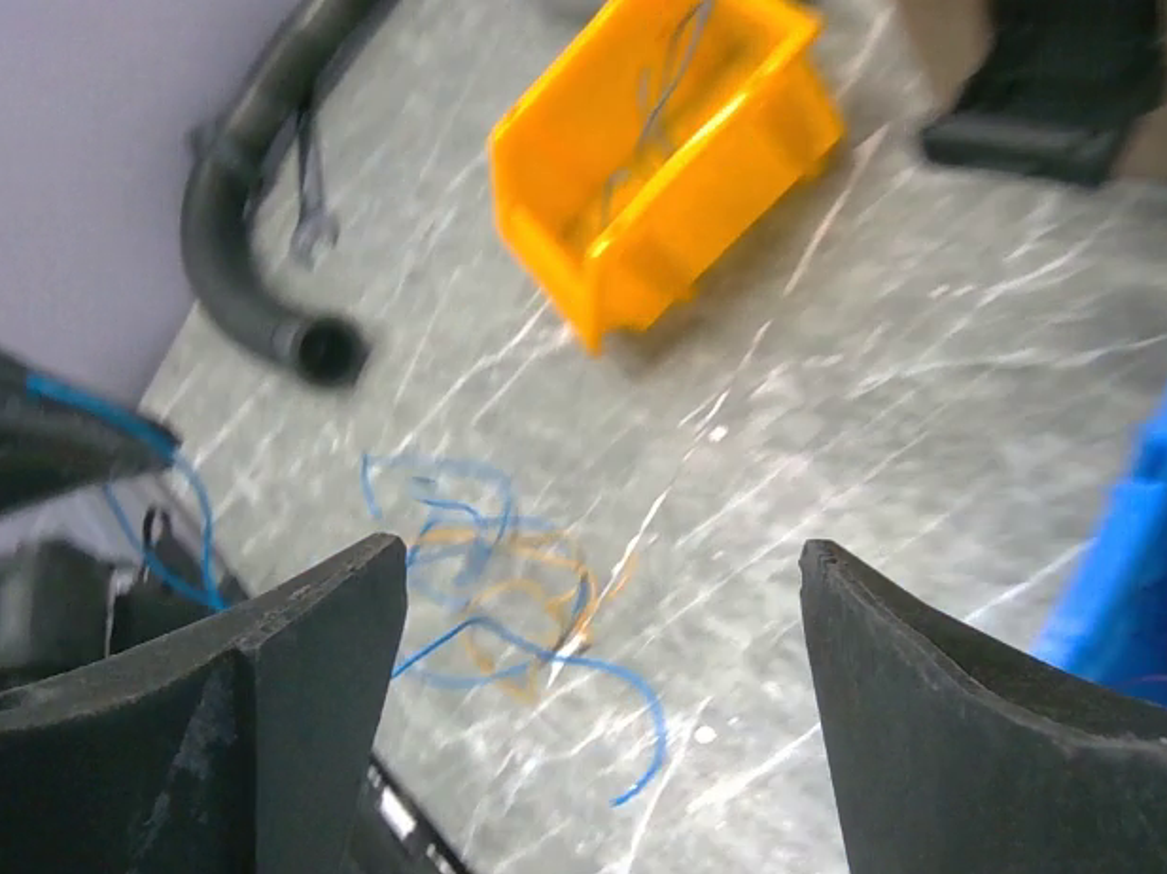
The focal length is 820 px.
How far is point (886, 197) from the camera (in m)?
0.399
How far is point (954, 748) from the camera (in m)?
0.077
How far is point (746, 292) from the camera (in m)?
0.425
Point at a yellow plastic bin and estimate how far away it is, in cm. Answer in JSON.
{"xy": [696, 178], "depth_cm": 37.8}
